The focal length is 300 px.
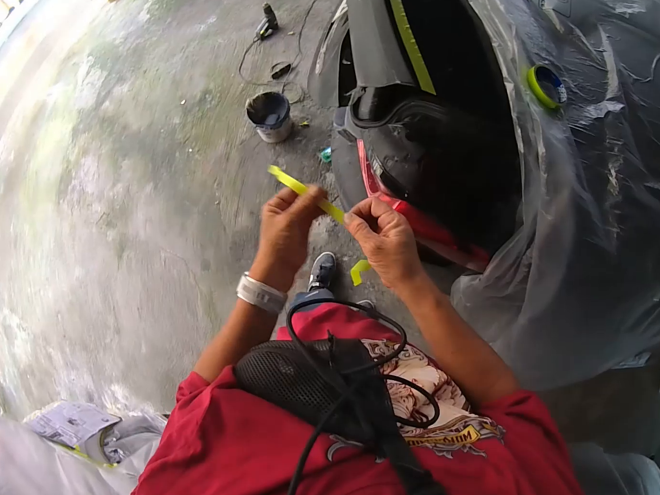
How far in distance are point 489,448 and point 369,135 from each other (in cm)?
55.0

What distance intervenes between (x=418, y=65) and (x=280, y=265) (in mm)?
335

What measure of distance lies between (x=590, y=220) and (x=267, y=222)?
1.623ft

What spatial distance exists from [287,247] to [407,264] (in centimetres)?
15.3

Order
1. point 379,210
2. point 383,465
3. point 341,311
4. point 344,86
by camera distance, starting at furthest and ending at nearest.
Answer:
point 341,311 > point 344,86 > point 379,210 > point 383,465

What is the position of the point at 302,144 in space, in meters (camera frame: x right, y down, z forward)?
(-0.154, -0.558, 1.540)

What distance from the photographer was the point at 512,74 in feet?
1.082

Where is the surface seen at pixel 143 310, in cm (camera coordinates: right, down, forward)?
(-107.0, 34.5, 141.7)

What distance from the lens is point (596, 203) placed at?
0.334m

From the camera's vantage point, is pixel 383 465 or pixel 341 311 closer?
pixel 383 465

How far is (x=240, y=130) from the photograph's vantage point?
1.546m

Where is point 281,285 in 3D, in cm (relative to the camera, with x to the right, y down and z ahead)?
(-6.5, 5.1, 39.3)

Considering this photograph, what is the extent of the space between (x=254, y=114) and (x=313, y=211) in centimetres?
117.3

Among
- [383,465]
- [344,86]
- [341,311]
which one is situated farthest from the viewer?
[341,311]

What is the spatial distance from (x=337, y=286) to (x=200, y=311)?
2.413ft

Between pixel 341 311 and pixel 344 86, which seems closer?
pixel 344 86

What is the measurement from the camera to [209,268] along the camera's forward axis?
147.2 cm

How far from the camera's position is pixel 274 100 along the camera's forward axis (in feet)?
4.488

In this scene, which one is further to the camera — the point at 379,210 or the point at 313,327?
the point at 313,327

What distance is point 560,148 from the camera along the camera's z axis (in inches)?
13.07

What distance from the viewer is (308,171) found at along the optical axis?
151.1 cm

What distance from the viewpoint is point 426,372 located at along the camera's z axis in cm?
34.8

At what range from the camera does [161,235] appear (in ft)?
4.855
